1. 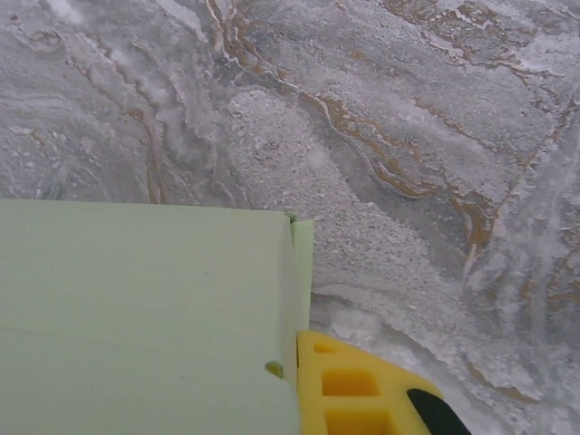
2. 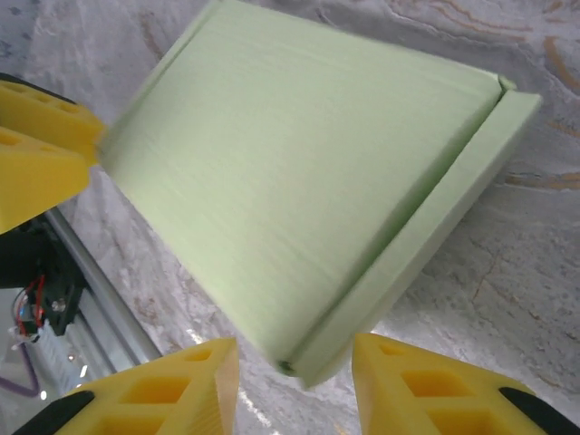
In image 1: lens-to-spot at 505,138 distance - 8 inches
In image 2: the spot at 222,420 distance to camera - 3 inches
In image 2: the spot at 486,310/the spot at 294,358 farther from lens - The spot at 486,310
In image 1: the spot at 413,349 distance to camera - 7 inches
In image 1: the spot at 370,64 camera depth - 9 inches
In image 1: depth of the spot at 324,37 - 9 inches
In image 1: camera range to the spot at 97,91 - 9 inches
